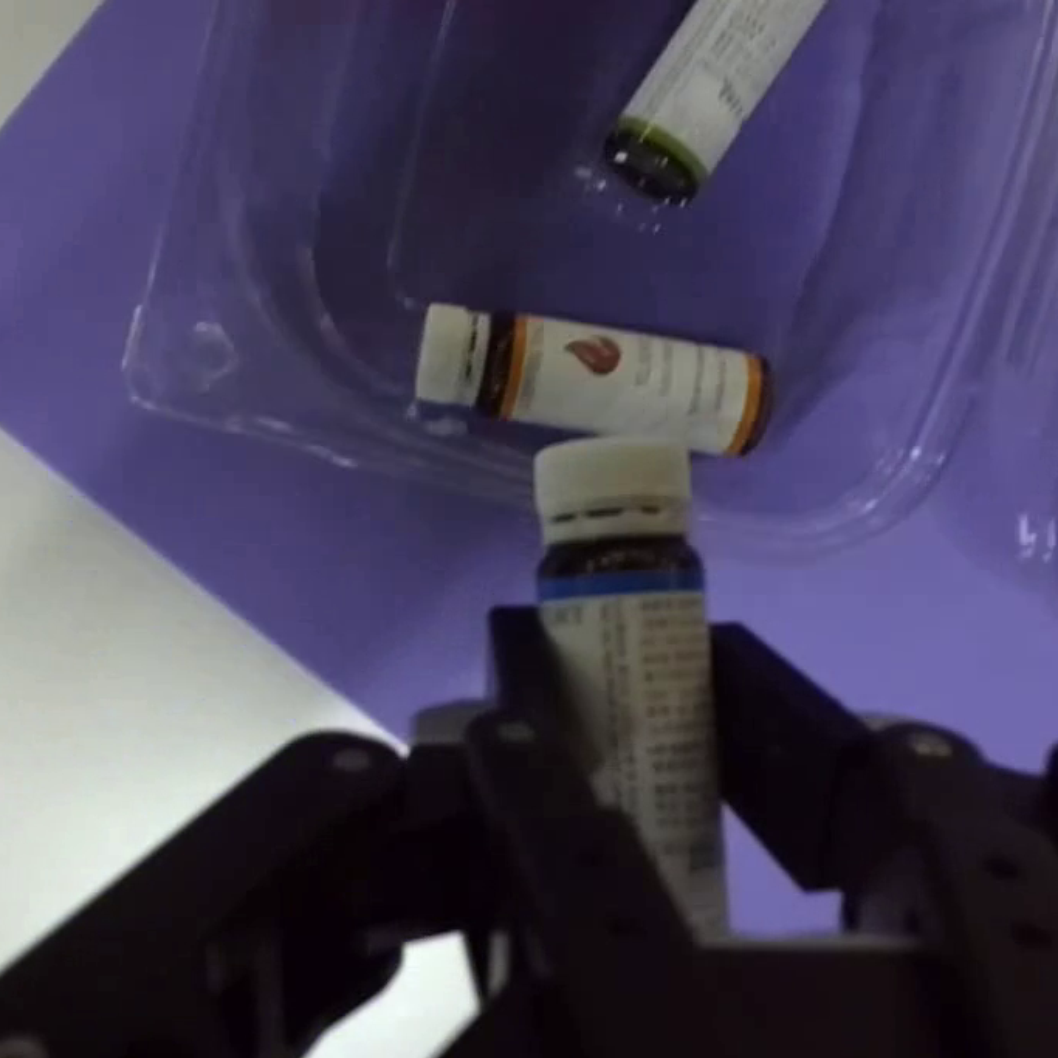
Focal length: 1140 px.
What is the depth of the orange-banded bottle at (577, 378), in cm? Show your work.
Physical size: about 7.6 cm
Edges: (419, 357), (762, 404)
Size in the image = sqrt((762 - 419)^2 + (404 - 357)^2) = 346 px
Distance = focal length * physical size / size in the image = 1140 * 7.6 / 346 = 25.0 cm
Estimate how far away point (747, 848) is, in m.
0.287
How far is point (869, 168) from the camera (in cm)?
27.4
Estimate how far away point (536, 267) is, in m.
0.271
